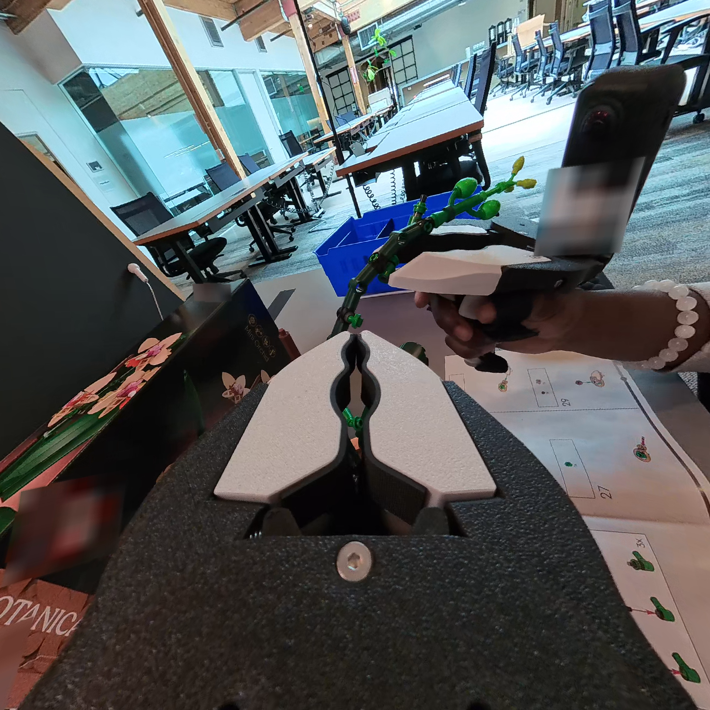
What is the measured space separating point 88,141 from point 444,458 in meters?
6.342

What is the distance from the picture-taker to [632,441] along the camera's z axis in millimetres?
247

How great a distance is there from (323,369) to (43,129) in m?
6.037

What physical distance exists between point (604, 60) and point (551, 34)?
203.9 centimetres

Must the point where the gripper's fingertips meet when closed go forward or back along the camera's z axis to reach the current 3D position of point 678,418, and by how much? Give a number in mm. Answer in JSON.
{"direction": "forward", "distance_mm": 107}

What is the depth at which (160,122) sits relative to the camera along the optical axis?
455.6 cm

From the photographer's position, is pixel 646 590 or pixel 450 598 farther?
pixel 646 590

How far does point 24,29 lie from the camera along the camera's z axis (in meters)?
3.552

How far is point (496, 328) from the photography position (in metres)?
0.178

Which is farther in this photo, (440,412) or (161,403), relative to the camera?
(161,403)

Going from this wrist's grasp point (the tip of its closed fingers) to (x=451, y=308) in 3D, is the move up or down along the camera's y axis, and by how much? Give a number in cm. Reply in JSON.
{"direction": "up", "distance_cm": 2.1}

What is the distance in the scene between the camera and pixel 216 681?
0.038 meters

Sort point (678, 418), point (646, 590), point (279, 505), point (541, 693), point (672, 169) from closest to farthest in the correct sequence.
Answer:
point (541, 693)
point (279, 505)
point (646, 590)
point (678, 418)
point (672, 169)

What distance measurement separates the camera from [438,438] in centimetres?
7.6

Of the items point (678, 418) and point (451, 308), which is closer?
point (451, 308)

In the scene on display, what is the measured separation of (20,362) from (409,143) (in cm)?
176.3

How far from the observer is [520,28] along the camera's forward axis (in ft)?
16.038

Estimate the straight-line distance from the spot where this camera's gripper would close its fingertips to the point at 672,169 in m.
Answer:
3.151

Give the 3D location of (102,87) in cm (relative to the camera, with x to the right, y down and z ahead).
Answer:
(-335.7, -354.9, 395.7)

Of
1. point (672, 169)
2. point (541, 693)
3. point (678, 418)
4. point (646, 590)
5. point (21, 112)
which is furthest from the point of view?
point (21, 112)

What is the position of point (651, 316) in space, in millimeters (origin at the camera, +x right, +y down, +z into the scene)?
(227, -30, 228)

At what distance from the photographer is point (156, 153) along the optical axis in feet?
14.914

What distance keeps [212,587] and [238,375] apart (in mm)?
231

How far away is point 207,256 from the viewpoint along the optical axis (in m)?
2.702

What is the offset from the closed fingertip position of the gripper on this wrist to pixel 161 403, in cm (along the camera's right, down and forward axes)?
(-12.8, 4.1, 5.2)

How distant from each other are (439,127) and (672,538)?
1.971 metres

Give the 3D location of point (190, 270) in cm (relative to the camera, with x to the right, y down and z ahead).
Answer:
(-130.6, -67.3, 237.3)
